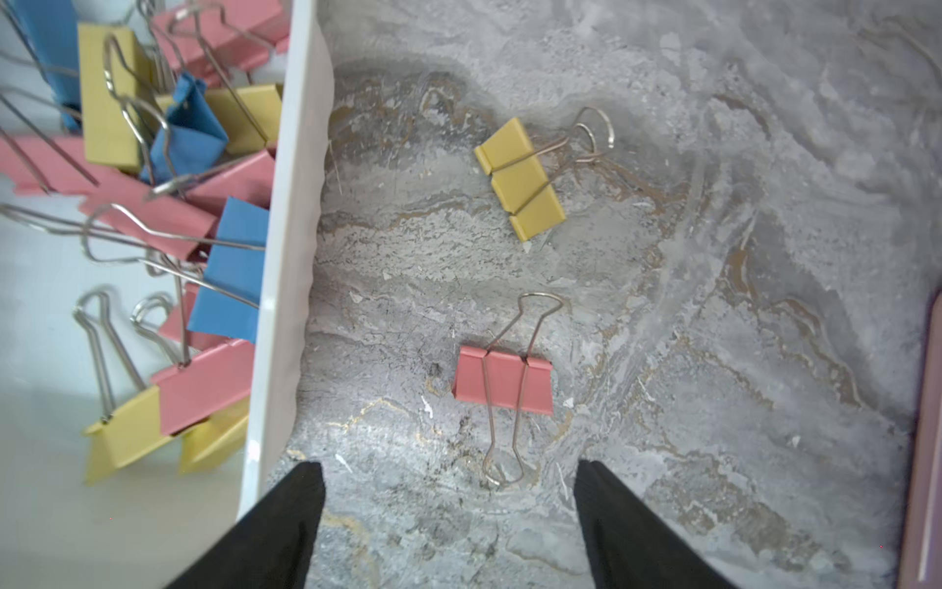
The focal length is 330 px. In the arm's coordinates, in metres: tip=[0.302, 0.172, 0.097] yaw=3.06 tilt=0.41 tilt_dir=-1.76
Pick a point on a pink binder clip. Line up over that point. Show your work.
Pink binder clip: at (498, 379)
Spot straight below the gripper: (446, 378)
Offset right in the picture ≈ 0.027 m
Offset up in the picture ≈ 0.003 m
Picture right, in the arm's axes = (cos(yaw), sin(yaw)) = (cos(3.06), sin(3.06)) = (-0.997, 0.082)
Picture up, in the arm's axes = (-sin(yaw), cos(yaw)) = (-0.082, -0.997)
Move = offset right × picture right + offset up × picture up = 0.027 × (-0.997, 0.082) + 0.003 × (-0.082, -0.997) = (-0.027, -0.001) m
New position = tip + move = (0.302, 0.172) + (-0.027, -0.001) = (0.275, 0.171) m
Distance to move = √((-0.027)² + (-0.001)²) = 0.027 m
Already lined up (within 0.02 m)? 0.027 ≥ 0.02, so no
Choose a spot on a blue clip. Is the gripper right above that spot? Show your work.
Blue clip: at (221, 315)
Spot straight below the gripper: (446, 378)
Offset right in the picture ≈ -0.091 m
Offset up in the picture ≈ 0.038 m
Picture right, in the arm's axes = (cos(yaw), sin(yaw)) = (cos(3.06), sin(3.06)) = (-0.997, 0.082)
Picture up, in the arm's axes = (-sin(yaw), cos(yaw)) = (-0.082, -0.997)
Move = offset right × picture right + offset up × picture up = -0.091 × (-0.997, 0.082) + 0.038 × (-0.082, -0.997) = (0.088, -0.045) m
New position = tip + move = (0.302, 0.172) + (0.088, -0.045) = (0.390, 0.127) m
Distance to move = √(0.088² + (-0.045)²) = 0.099 m
Lined up (within 0.02 m)? 0.099 ≥ 0.02, so no
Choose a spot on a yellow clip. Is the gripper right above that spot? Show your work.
Yellow clip: at (260, 96)
Spot straight below the gripper: (446, 378)
Offset right in the picture ≈ -0.083 m
Offset up in the picture ≈ 0.126 m
Picture right, in the arm's axes = (cos(yaw), sin(yaw)) = (cos(3.06), sin(3.06)) = (-0.997, 0.082)
Picture up, in the arm's axes = (-sin(yaw), cos(yaw)) = (-0.082, -0.997)
Move = offset right × picture right + offset up × picture up = -0.083 × (-0.997, 0.082) + 0.126 × (-0.082, -0.997) = (0.072, -0.132) m
New position = tip + move = (0.302, 0.172) + (0.072, -0.132) = (0.374, 0.040) m
Distance to move = √(0.072² + (-0.132)²) = 0.150 m
Lined up (within 0.02 m)? 0.150 ≥ 0.02, so no
